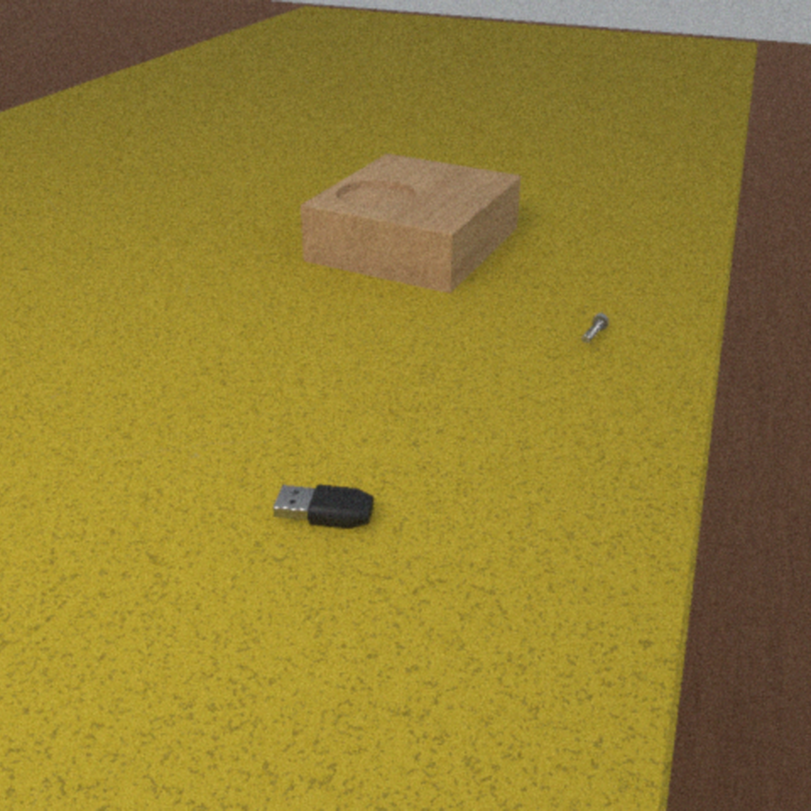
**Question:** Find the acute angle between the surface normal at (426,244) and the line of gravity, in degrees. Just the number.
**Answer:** 90

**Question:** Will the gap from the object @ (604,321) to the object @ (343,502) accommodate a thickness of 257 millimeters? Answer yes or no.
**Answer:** no

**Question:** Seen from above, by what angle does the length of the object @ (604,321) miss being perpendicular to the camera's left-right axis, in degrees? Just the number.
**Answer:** 30

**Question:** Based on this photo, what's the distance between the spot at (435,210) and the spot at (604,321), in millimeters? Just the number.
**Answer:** 107

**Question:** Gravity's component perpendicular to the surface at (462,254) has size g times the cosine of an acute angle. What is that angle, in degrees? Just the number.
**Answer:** 90

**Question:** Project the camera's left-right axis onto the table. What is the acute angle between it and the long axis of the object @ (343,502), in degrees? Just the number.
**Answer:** 8

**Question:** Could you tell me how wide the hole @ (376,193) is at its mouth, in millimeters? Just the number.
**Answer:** 43

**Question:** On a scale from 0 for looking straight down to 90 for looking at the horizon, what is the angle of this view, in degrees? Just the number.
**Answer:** 57

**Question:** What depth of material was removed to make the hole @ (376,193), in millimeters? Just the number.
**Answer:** 4

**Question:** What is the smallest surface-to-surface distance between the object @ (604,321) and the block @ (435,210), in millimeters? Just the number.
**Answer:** 74

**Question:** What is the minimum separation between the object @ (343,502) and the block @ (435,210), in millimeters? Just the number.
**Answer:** 168

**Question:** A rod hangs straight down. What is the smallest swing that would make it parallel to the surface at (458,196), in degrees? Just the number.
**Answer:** 90

